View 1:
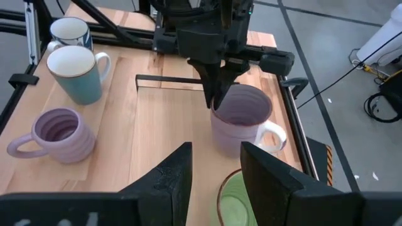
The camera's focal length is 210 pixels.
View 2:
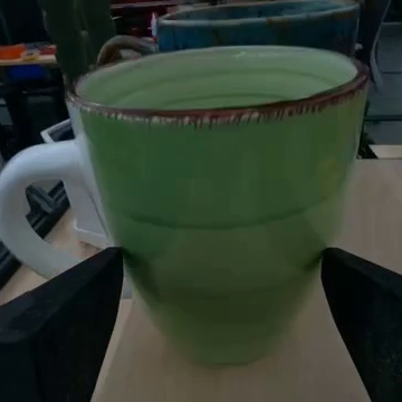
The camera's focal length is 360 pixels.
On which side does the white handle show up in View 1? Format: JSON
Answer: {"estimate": "right"}
